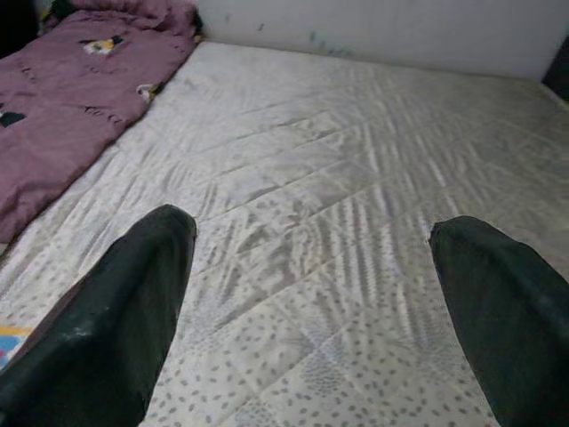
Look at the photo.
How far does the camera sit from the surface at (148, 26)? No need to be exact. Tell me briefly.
About 1.18 m from the camera.
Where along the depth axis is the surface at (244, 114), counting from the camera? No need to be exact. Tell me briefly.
0.92 m or so.
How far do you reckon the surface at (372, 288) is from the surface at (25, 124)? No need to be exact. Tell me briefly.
Straight line: 0.77 m.
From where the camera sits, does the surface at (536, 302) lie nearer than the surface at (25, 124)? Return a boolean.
true
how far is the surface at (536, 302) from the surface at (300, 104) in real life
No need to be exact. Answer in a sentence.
I'd say 0.98 m.
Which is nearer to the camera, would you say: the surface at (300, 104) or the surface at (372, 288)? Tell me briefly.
The surface at (372, 288), it seems.
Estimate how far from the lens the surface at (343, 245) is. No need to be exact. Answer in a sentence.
It's roughly 0.61 m from the lens.
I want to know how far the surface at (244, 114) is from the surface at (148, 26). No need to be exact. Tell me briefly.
Approximately 0.56 m.
